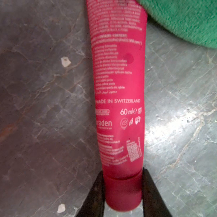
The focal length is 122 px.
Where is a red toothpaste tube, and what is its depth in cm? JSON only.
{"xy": [118, 94], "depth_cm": 7.4}
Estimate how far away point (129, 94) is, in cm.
7.6
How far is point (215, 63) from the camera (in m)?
0.101
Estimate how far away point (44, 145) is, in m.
0.099
